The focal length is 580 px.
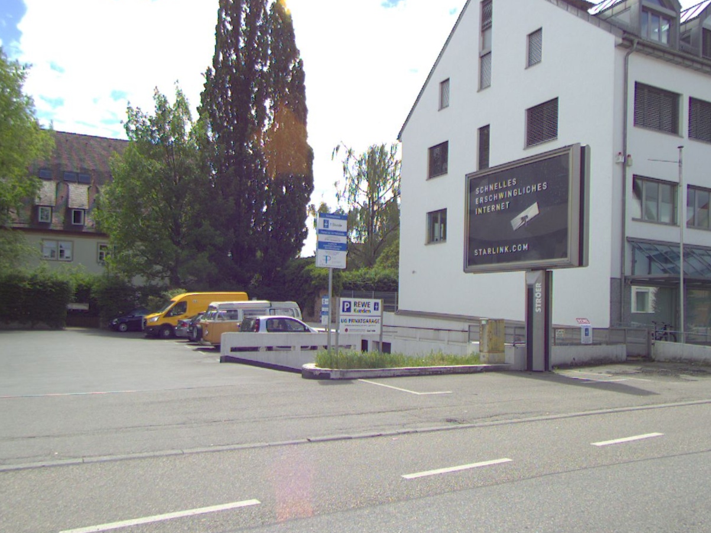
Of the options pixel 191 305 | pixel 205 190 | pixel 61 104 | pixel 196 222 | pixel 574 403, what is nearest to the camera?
pixel 61 104

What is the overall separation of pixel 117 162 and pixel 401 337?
2502cm

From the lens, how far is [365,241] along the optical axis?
200ft

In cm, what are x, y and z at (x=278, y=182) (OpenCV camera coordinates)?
(-629, -653, 4700)

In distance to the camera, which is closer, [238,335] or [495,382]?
[495,382]

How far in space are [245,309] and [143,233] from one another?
722 inches

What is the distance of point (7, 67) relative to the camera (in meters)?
1.90

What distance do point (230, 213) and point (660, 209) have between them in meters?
30.4

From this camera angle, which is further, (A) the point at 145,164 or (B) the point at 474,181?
(A) the point at 145,164

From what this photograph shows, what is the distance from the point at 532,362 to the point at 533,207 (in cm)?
380

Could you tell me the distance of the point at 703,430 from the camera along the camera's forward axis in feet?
25.8

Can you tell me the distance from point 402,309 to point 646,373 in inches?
693

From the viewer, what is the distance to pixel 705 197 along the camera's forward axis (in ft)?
79.3

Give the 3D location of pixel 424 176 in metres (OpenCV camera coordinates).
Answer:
(3.49, -4.40, 30.50)

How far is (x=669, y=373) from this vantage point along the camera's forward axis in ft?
47.5

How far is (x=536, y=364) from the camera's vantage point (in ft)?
49.5

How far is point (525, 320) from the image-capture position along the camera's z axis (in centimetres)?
1532

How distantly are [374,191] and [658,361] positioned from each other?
4765 centimetres

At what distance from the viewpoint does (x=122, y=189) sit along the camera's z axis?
3676cm

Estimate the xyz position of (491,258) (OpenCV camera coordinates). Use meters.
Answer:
(3.73, -0.21, 16.50)

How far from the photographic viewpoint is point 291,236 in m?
47.4

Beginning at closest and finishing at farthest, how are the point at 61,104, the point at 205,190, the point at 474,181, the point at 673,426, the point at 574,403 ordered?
1. the point at 61,104
2. the point at 673,426
3. the point at 574,403
4. the point at 474,181
5. the point at 205,190

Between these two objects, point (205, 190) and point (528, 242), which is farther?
point (205, 190)
